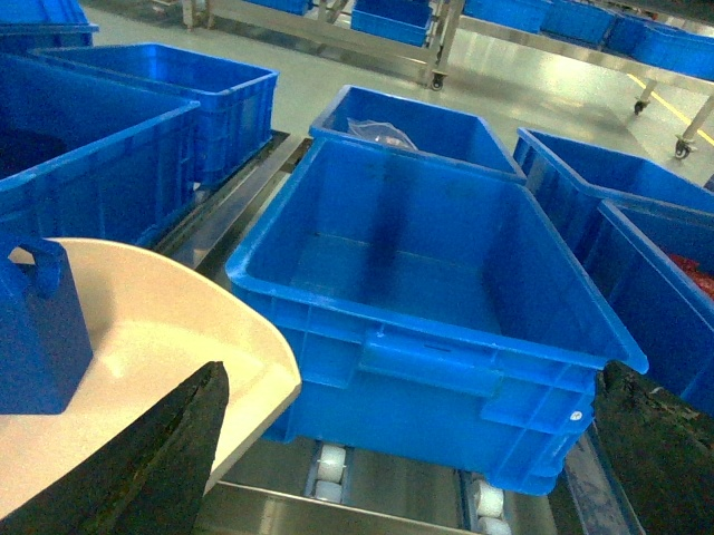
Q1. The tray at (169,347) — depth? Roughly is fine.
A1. 28 centimetres

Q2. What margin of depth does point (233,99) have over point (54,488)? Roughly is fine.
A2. 71 centimetres

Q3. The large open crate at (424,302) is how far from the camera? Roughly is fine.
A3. 65 centimetres

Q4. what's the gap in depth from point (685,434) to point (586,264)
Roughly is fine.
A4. 63 centimetres

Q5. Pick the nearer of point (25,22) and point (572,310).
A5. point (572,310)

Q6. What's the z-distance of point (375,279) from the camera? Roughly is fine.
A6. 67 centimetres

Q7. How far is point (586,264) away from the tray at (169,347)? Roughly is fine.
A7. 64 centimetres

